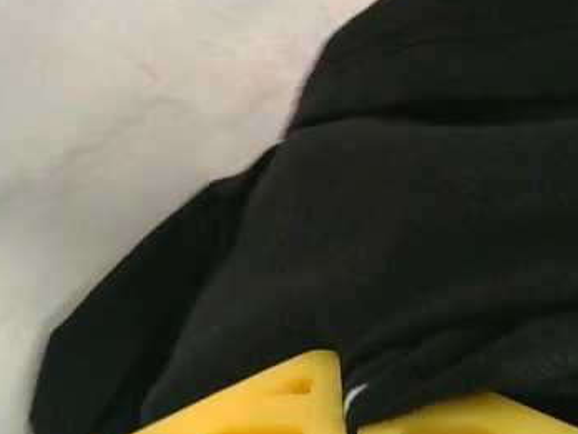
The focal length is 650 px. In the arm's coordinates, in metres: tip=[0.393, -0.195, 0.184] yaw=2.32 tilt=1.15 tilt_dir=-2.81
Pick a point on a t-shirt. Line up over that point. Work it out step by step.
T-shirt: at (572, 190)
Going straight down, the gripper lands at: (351, 389)
Error right in the picture ≈ 0.008 m
Error up in the picture ≈ 0.022 m
Picture right, in the arm's axes = (cos(yaw), sin(yaw)) = (cos(2.32), sin(2.32)) = (-0.681, 0.732)
Picture up, in the arm's axes = (-sin(yaw), cos(yaw)) = (-0.732, -0.681)
Move = error right × picture right + error up × picture up = 0.008 × (-0.681, 0.732) + 0.022 × (-0.732, -0.681) = (-0.022, -0.009) m
New position = tip + move = (0.393, -0.195) + (-0.022, -0.009) = (0.371, -0.204) m
Length of the move = √((-0.022)² + (-0.009)²) = 0.024 m
Lined up to begin with (within 0.02 m)? 0.024 ≥ 0.02, so no
